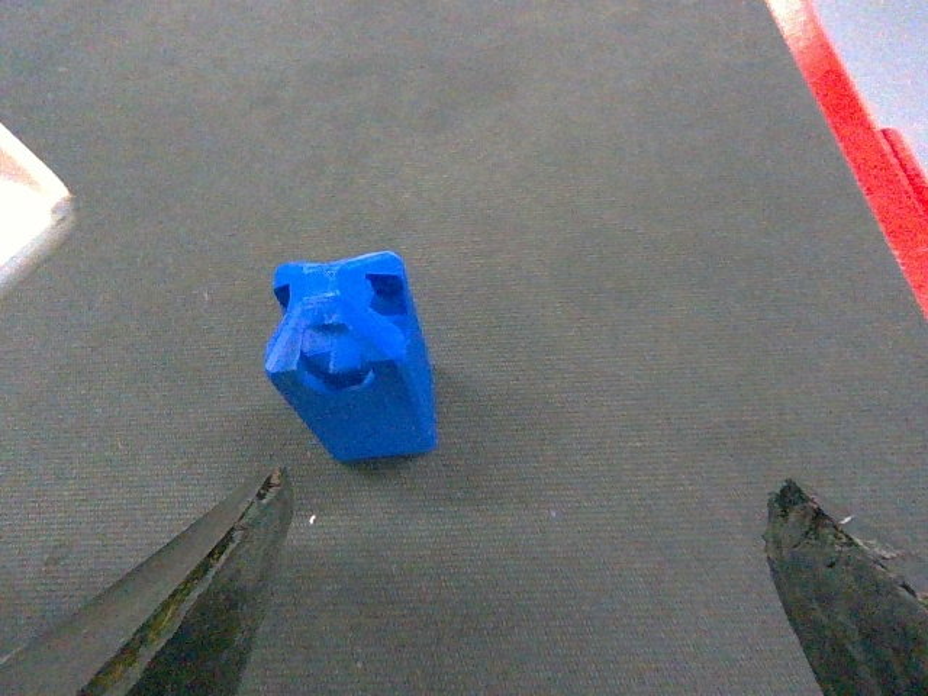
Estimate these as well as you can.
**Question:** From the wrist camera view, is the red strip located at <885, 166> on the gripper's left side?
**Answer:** nope

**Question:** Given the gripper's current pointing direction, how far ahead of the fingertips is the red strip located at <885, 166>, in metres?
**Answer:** 0.270

